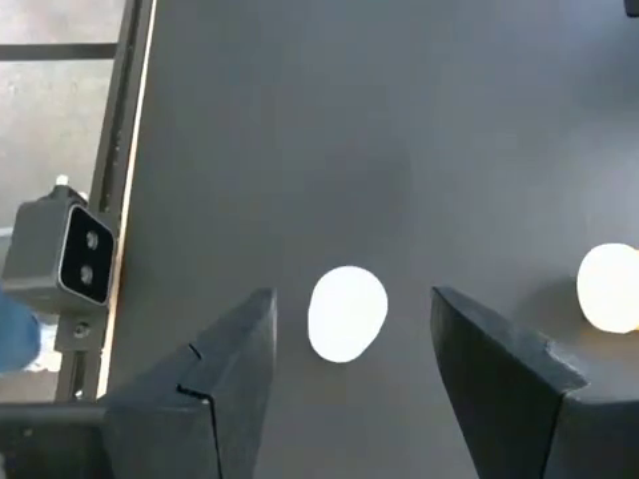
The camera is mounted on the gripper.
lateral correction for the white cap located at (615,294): 13.7 centimetres to the right
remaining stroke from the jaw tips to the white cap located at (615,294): 9.8 centimetres
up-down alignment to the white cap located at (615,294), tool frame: 4.7 centimetres down
